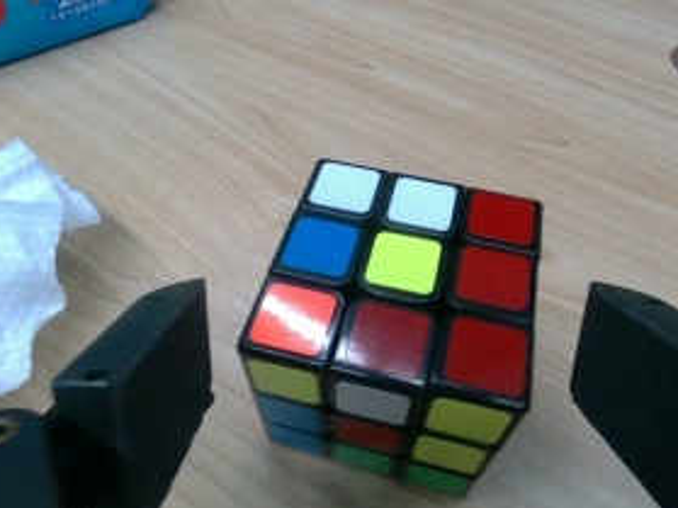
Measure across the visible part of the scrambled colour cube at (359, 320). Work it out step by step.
Physical span ~ 4.9 cm
Edge pixels: (259, 300), (531, 355)
Apparent span = sqrt((531 - 259)**2 + (355 - 300)**2) = 278 px
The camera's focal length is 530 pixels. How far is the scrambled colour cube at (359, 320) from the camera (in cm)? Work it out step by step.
Distance from the camera = focal length * physical span / apparent span = 530 * 4.9 / 278 = 9.3 cm
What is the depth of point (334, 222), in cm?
9.7
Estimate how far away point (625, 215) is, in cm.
19.8
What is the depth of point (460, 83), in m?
0.247
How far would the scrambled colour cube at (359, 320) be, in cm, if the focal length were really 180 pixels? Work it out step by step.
Distance from the camera = focal length * physical span / apparent span = 180 * 4.9 / 278 = 3.2 cm
